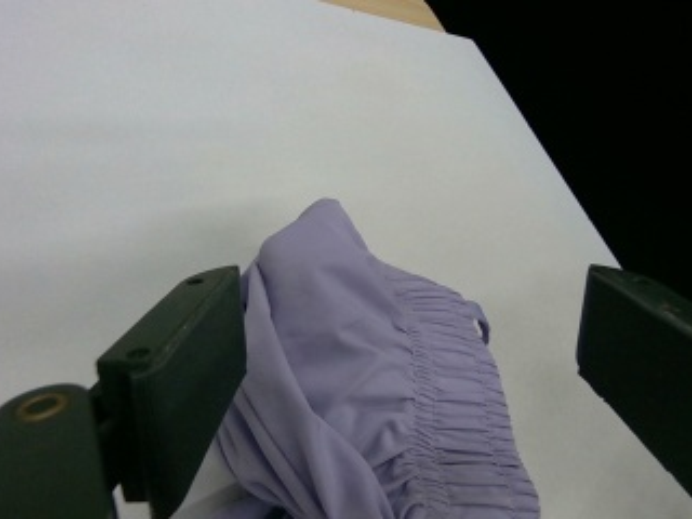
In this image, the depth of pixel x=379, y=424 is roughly 5.4 inches.
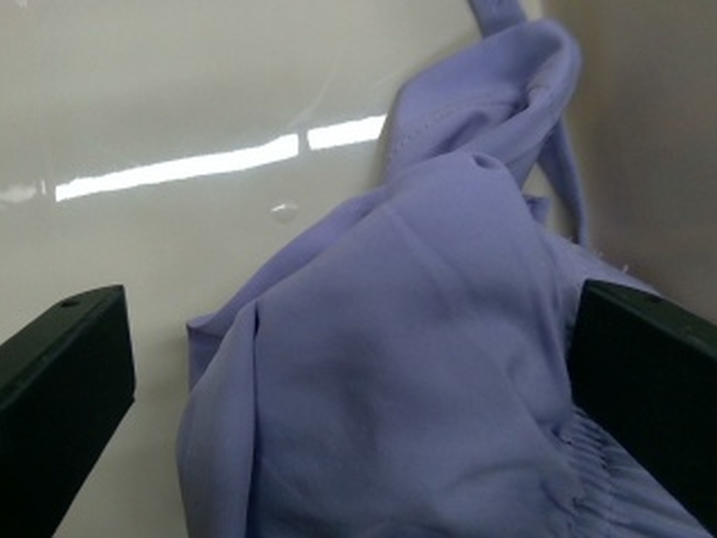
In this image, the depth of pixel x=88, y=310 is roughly 2.9 inches.
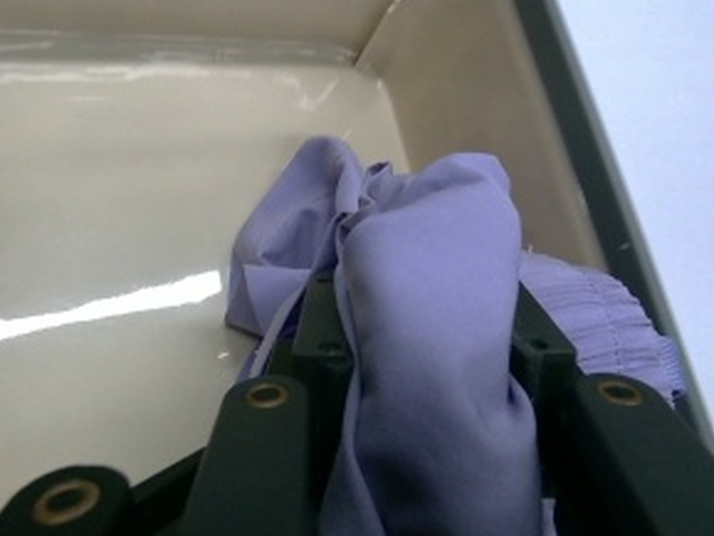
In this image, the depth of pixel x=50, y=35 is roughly 7.4 inches.
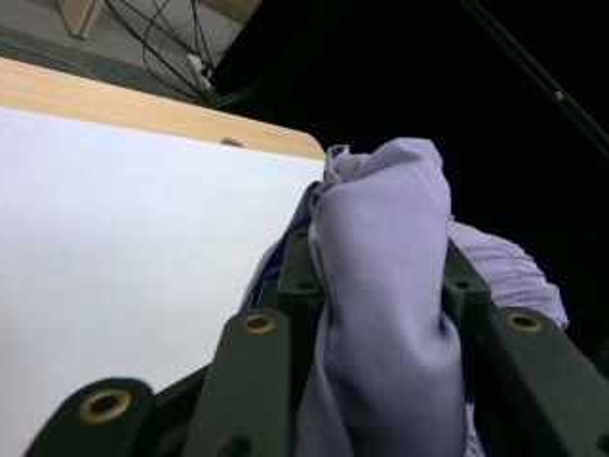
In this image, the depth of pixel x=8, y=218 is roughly 12.7 inches.
